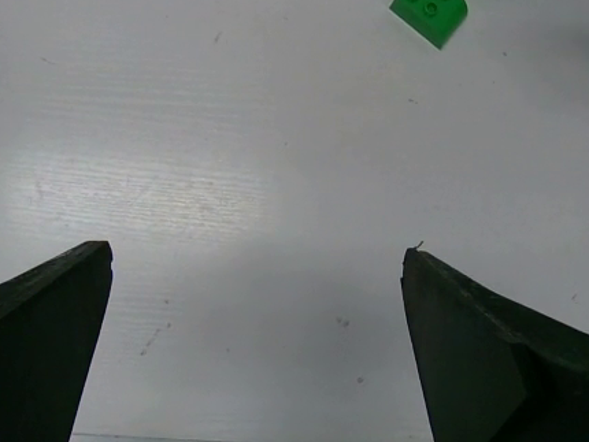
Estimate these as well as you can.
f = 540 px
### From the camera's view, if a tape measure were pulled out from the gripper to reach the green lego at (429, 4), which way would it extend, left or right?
right

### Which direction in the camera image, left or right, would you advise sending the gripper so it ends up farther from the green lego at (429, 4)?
left

